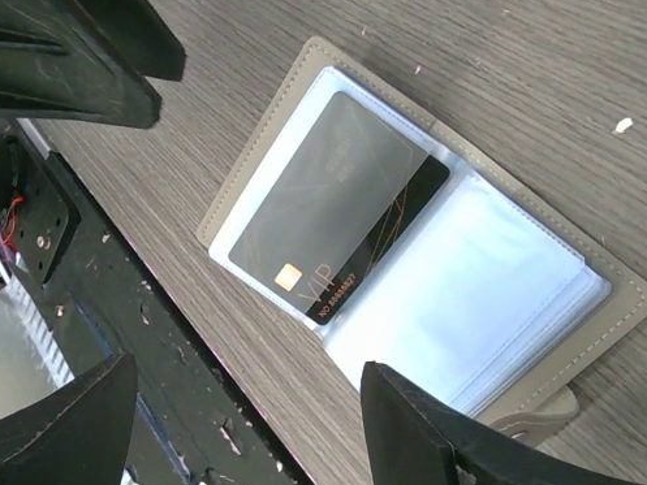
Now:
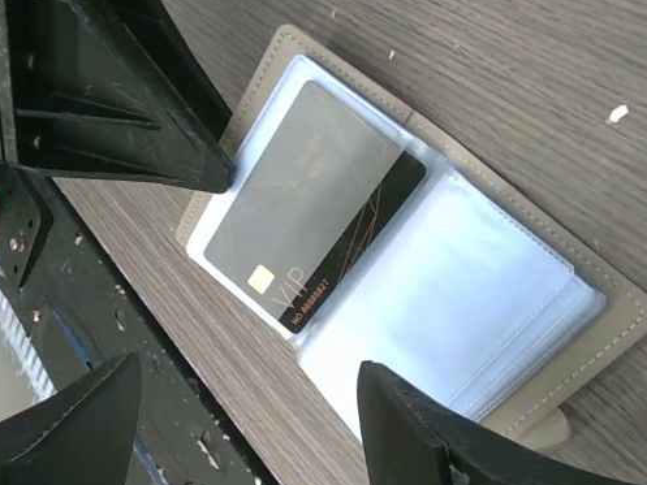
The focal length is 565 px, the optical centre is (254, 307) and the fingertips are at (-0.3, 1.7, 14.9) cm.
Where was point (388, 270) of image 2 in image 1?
[413, 264]
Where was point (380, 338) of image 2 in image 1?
[405, 327]
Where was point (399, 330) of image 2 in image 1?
[424, 319]
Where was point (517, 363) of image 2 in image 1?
[531, 345]
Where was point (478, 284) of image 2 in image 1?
[497, 275]
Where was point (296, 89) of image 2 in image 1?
[325, 98]
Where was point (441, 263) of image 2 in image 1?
[463, 257]
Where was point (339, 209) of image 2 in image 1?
[366, 210]
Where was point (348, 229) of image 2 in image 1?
[375, 227]
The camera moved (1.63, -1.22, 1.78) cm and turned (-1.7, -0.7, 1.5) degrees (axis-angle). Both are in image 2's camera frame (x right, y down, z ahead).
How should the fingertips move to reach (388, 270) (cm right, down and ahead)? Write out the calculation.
Match in image 1: (413, 264)
Lens distortion: small
Corrected for the turn = (413, 264) rotated by (1.7, 0.7, -1.5) degrees = (420, 243)
Shift in x = 420 − 388 = 32 px
Pixels from centre = 420 − 254 = 166 px
Depth = (focal length × move right − pixels from centre × move ahead) ÷ shift = (565 × 1.63 − 166 × 1.78) ÷ 32 = (920.95 − 295.48) ÷ 32 = 625.47 ÷ 32 = 19.5 cm
Right of the camera = (x − centre x) × depth ÷ focal length = (388 − 254) × 19.5 ÷ 565 = 4.6 cm
Down from the camera = (y − centre y) × depth ÷ focal length = (270 − 307) × 19.5 ÷ 565 = -1.3 cm
From the fingertips = (right, down, depth) − fingertips = (4.6, -1.3, 19.5) − (-0.3, 1.7, 14.9) = (4.9, -3.0, 4.6) cm
Would the fingertips close on that exact spot? no
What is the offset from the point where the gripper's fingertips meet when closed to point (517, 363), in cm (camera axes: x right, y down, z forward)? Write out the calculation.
Match in image 1: (531, 345)
Lens distortion: small
Corrected for the turn = (531, 345) rotated by (1.7, 0.7, -1.5) degrees = (540, 321)
Shift in y = 321 − 363 = -42 px
Pixels from centre = 321 − 307 = 14 px
Depth = (focal length × move down − pixels from centre × move ahead) ÷ shift = (565 × (-1.22) − 14 × 1.78) ÷ (-42) = (-689.3 − 24.92) ÷ (-42) = -714.22 ÷ (-42) = 17.0 cm
Right of the camera = (x − centre x) × depth ÷ focal length = (517 − 254) × 17.0 ÷ 565 = 7.9 cm
Down from the camera = (y − centre y) × depth ÷ focal length = (363 − 307) × 17.0 ÷ 565 = 1.7 cm
From the fingertips = (right, down, depth) − fingertips = (7.9, 1.7, 17.0) − (-0.3, 1.7, 14.9) = (8.2, 0.0, 2.1) cm
Would the fingertips close on that exact spot? no
